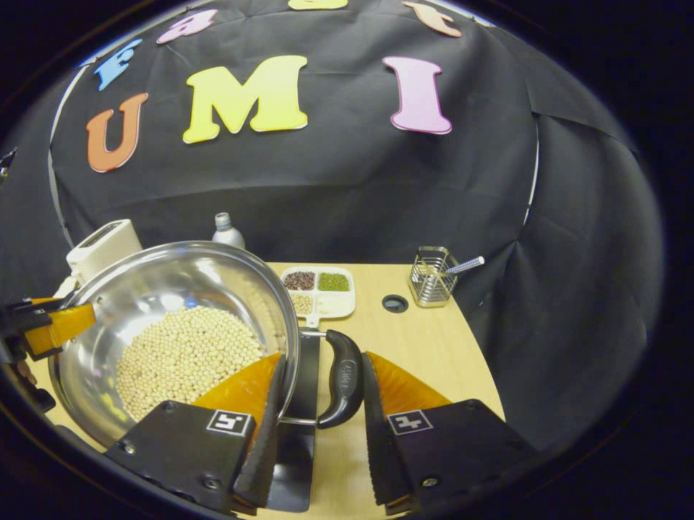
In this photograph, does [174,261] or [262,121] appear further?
[262,121]

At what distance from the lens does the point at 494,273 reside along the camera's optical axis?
761mm

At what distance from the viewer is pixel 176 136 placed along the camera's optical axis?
1.460ft

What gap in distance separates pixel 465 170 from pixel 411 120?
0.225 m

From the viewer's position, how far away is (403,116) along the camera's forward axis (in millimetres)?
487

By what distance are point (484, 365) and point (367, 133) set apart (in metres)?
0.636

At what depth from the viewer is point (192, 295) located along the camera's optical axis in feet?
0.686

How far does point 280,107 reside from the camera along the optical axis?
18.31 inches

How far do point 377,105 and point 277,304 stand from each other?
597 millimetres

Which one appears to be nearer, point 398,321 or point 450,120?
point 398,321

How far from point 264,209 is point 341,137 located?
1.011 ft

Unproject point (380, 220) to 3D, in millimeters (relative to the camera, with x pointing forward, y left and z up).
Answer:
(656, -98, 128)

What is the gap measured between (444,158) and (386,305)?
0.481 metres

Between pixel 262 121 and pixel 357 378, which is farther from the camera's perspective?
pixel 262 121

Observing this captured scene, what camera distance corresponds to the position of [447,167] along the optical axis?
0.571m

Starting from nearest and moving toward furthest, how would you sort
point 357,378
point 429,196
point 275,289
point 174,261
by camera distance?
point 357,378 < point 275,289 < point 174,261 < point 429,196

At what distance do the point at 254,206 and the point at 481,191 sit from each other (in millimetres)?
682

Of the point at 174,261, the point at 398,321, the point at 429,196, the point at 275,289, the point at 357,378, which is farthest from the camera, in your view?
the point at 429,196

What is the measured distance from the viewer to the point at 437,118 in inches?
19.09

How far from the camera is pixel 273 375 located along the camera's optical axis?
102mm

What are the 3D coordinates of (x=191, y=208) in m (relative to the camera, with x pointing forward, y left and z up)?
(0.573, 0.465, 0.184)

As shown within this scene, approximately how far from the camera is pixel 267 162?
0.542 m

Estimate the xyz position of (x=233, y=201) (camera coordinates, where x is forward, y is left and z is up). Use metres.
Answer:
(0.583, 0.317, 0.191)
